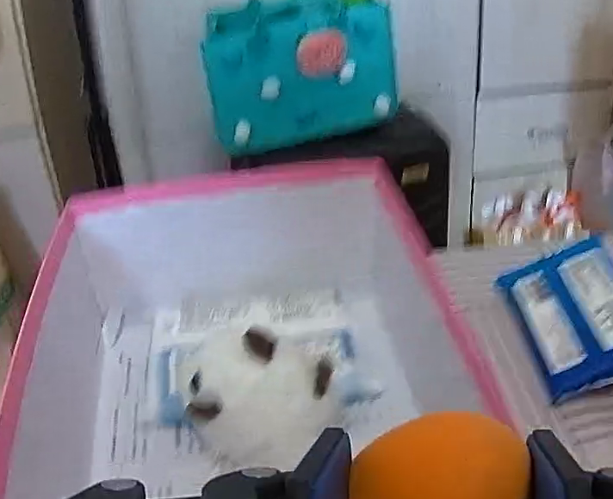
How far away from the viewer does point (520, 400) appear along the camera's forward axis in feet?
1.22

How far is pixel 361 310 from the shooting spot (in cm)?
44.0

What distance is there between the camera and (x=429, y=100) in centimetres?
122.3

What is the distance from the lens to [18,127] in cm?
119.2

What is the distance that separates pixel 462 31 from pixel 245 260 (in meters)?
0.91

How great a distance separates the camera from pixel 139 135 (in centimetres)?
114.3

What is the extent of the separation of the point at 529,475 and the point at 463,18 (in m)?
1.15

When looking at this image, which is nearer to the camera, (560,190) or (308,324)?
(308,324)

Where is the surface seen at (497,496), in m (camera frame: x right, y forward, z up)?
(0.039, 0.126, -0.053)

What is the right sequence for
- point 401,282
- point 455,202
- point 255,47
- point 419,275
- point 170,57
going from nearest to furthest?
point 419,275
point 401,282
point 255,47
point 170,57
point 455,202

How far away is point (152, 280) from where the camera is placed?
42.7 cm

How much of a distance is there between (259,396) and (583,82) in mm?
1209

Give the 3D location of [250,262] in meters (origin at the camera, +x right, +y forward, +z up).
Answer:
(-0.037, 0.427, -0.008)

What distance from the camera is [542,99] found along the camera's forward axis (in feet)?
4.14

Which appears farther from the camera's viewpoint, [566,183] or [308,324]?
[566,183]

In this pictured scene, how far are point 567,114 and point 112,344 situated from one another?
1.16 metres

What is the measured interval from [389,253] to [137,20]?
2.747 ft

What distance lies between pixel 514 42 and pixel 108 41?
2.516ft

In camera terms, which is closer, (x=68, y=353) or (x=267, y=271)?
(x=68, y=353)

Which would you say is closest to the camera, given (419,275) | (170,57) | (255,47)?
(419,275)

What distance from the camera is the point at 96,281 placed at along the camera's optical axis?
1.381ft

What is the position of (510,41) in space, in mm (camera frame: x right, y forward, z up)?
(389, 1181, 418)

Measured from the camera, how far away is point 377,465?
139mm
